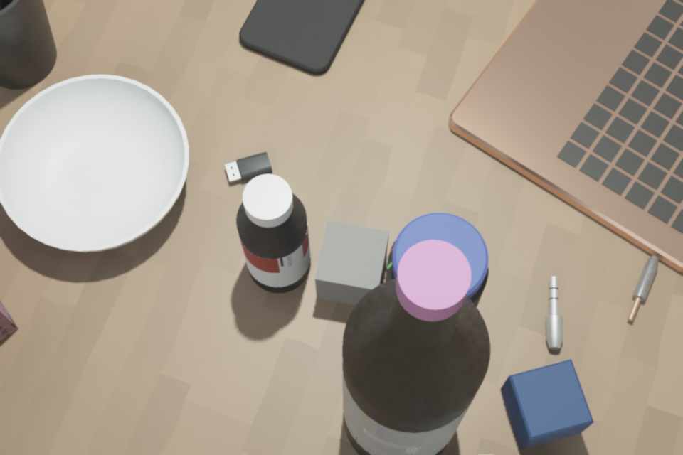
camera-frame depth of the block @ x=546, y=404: 0.660 m.
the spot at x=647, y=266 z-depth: 0.730 m.
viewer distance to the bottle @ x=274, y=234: 0.641 m.
